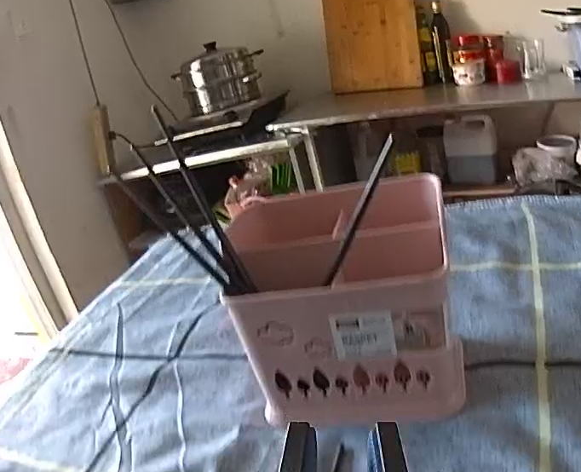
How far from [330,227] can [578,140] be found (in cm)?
142.5

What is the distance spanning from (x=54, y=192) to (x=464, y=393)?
1.49 meters

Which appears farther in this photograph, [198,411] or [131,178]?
[131,178]

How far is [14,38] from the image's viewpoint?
4.503 ft

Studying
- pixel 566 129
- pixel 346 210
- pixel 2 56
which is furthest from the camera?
pixel 566 129

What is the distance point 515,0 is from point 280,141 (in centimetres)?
86.6

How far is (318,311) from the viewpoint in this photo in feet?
1.05

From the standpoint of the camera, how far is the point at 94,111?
1621 mm

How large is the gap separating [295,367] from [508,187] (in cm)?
135.4

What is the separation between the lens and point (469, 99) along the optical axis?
49.72 inches

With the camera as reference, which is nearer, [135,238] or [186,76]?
[186,76]

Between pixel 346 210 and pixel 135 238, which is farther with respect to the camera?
pixel 135 238

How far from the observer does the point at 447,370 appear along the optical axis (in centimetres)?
32.4

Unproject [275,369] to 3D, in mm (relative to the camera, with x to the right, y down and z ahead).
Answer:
(-11, 91, 353)

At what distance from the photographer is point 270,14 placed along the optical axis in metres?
1.74

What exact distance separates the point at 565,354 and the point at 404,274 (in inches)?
5.60

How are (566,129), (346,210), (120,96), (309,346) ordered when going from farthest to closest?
(120,96) > (566,129) > (346,210) > (309,346)

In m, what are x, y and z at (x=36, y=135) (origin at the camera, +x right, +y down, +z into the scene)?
(-0.782, -0.326, 1.466)

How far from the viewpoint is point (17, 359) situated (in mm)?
2117

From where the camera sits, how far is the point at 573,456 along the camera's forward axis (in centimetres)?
25.8

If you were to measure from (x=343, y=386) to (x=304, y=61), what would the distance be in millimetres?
1590

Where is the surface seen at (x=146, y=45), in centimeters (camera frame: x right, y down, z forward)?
(-55.5, -74.0, 187.9)

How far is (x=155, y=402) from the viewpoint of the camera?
428mm
